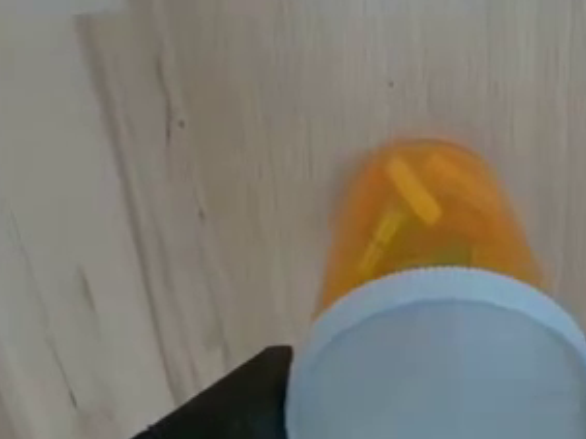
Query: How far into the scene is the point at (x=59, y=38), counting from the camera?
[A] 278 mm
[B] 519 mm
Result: [A]
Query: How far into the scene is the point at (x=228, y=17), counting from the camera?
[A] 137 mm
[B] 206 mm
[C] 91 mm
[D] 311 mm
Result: [A]
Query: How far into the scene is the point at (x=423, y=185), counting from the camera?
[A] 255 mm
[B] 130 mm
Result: [B]
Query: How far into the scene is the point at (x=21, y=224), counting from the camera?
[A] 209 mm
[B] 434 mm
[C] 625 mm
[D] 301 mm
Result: [D]
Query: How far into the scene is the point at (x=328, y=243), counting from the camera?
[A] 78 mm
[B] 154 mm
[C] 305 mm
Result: [B]
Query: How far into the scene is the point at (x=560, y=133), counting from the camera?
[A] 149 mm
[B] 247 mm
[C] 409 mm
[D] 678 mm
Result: [A]
